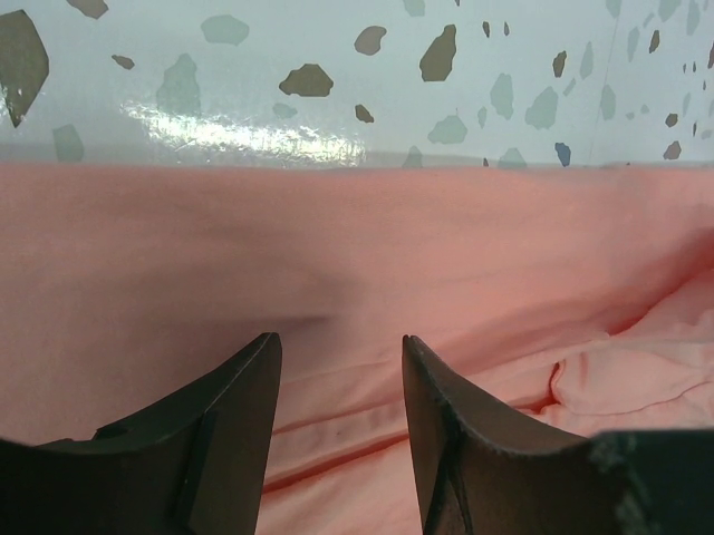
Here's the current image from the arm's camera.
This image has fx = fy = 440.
Estimate depth: point (656, 280). (in cm)
27.2 cm
Estimate depth: point (364, 42). (in cm)
15.3 cm
Estimate depth: point (581, 191). (in cm)
21.1 cm
